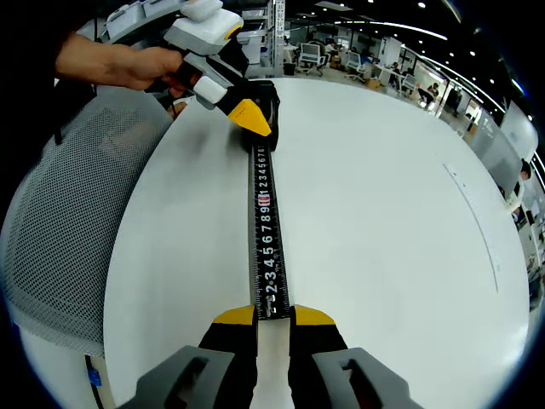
Input: Estimate how far from the lens the blade at column 270, row 231 is. Measure in m.
Output: 0.144 meters
Input: Please tell me the depth of the spot at column 348, row 102 as seen from the camera. Measure in m.
Output: 0.358 meters
Input: Find the depth of the spot at column 202, row 100. Measure in m.
Output: 0.167 meters
